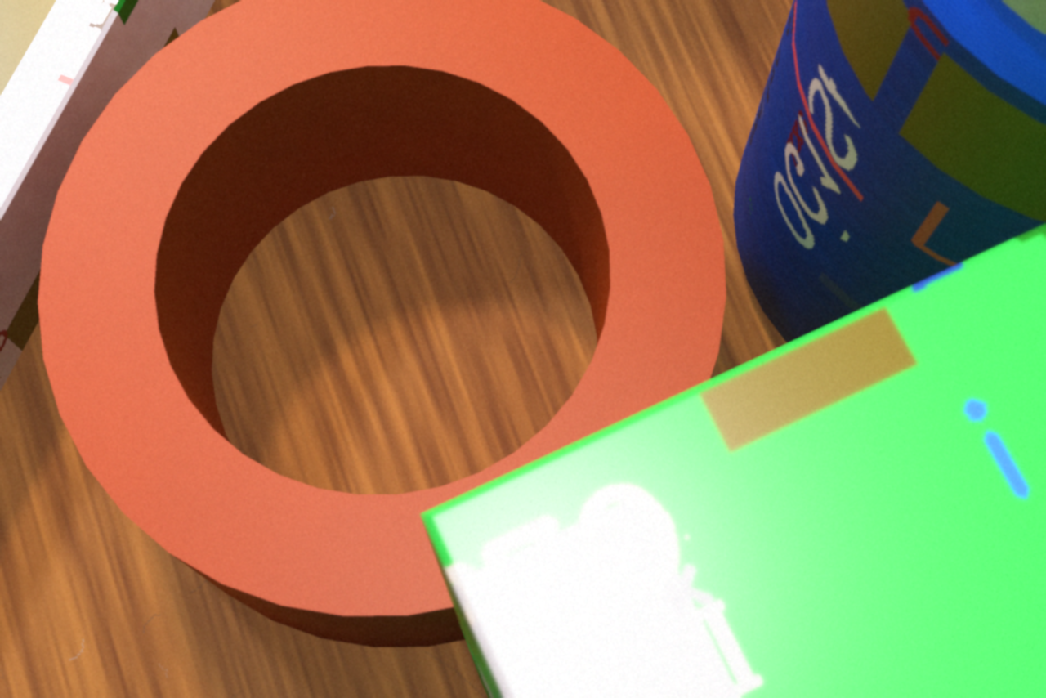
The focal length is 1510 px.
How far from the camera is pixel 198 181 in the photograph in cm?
26.2

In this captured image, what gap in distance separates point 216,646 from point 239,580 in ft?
0.164

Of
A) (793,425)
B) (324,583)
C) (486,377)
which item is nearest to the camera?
(793,425)

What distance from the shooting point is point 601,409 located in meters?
0.244

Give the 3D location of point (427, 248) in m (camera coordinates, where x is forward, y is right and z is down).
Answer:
(0.303, -0.019, -0.020)

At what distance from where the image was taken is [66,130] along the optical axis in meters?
0.278

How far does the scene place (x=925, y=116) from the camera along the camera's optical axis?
0.636 ft

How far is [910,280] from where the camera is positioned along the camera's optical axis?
23.3 centimetres

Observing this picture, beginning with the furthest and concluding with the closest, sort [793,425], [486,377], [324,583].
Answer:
1. [486,377]
2. [324,583]
3. [793,425]

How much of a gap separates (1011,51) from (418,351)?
14.9 centimetres

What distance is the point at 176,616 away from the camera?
11.11 inches

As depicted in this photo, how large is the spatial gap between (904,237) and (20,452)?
17.2 centimetres

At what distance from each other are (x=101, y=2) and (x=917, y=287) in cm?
19.9

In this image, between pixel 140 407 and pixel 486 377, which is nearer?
pixel 140 407

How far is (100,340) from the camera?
0.812 ft

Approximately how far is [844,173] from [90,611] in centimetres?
16.0

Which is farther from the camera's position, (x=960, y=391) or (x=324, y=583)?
(x=324, y=583)

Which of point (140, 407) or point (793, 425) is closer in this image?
point (793, 425)

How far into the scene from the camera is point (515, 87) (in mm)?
261

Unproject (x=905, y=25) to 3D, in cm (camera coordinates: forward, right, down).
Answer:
(18.5, 4.7, -4.0)

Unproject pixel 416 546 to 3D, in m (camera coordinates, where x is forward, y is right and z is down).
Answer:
(0.238, -0.017, 0.031)

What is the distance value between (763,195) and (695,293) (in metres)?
0.028

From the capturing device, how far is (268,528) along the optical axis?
23.8cm
